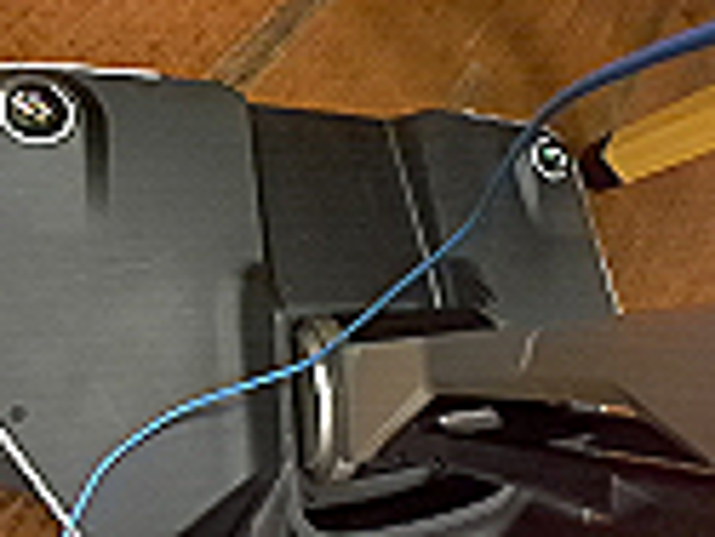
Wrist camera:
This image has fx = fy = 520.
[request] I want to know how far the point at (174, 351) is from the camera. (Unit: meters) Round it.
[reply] The point at (174, 351) sits about 0.41 m away.
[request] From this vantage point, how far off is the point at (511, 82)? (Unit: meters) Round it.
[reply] Its depth is about 1.03 m.
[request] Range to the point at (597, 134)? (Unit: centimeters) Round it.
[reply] 111 cm from the camera.
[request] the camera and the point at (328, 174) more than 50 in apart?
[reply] No
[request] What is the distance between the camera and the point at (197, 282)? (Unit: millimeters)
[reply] Its depth is about 427 mm.
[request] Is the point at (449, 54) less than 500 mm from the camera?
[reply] No
